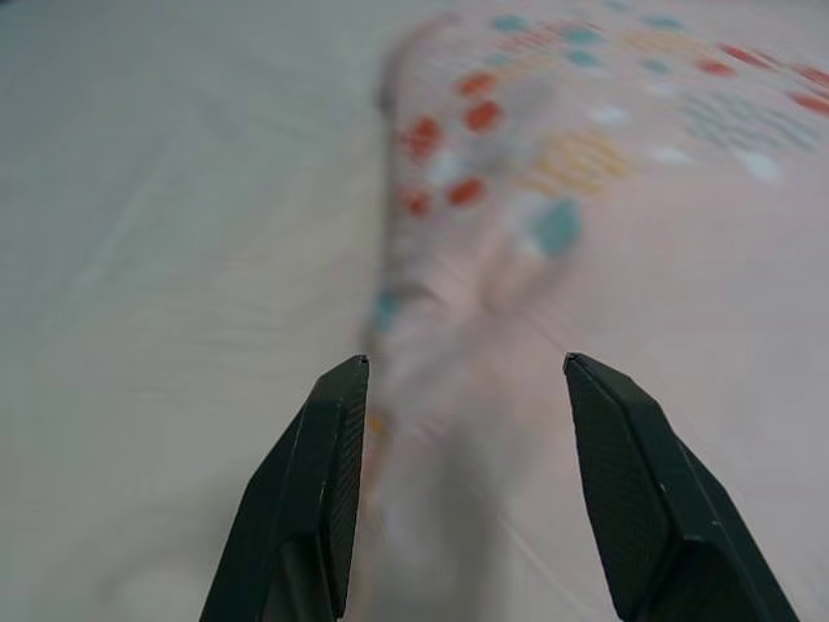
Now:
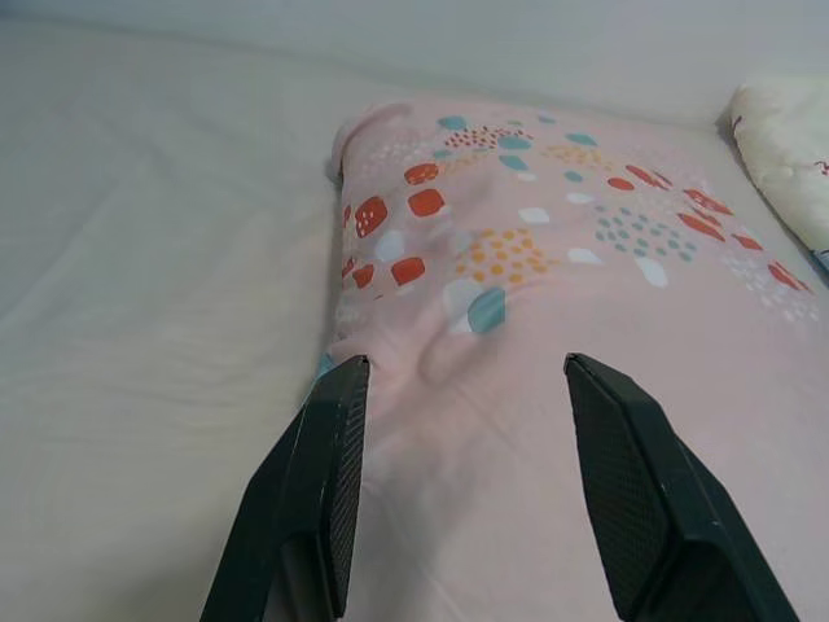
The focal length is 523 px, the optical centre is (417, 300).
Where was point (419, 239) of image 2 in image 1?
[476, 156]
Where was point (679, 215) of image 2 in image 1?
[790, 97]
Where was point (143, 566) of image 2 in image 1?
[220, 508]
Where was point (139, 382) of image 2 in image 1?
[203, 331]
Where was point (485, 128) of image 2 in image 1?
[547, 26]
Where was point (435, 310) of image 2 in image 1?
[497, 231]
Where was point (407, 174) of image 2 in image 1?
[460, 88]
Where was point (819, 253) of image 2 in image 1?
out of view
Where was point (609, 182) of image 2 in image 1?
[699, 67]
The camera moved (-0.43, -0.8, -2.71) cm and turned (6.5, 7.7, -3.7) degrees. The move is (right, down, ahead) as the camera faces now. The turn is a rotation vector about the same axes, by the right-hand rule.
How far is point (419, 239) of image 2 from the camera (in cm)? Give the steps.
Same point in image 1: (476, 156)
Lens distortion: small
Corrected for the turn = (476, 156) rotated by (-6.5, -7.7, 3.7) degrees = (412, 221)
Shift in y = 221 − 239 = -18 px
Pixels from centre = 221 − 300 = -79 px
Depth = (focal length × move down − pixels from centre × move ahead) ÷ shift = (523 × (-0.8) − (-79) × (-2.71)) ÷ (-18) = (-418.4 − 214.09) ÷ (-18) = -632.49 ÷ (-18) = 35.1 cm
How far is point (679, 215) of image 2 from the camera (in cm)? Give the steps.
Same point in image 1: (790, 97)
Lens distortion: small
Corrected for the turn = (790, 97) rotated by (-6.5, -7.7, 3.7) degrees = (692, 195)
Shift in y = 195 − 215 = -20 px
Pixels from centre = 195 − 300 = -105 px
Depth = (focal length × move down − pixels from centre × move ahead) ÷ shift = (523 × (-0.8) − (-105) × (-2.71)) ÷ (-20) = (-418.4 − 284.55) ÷ (-20) = -702.95 ÷ (-20) = 35.1 cm
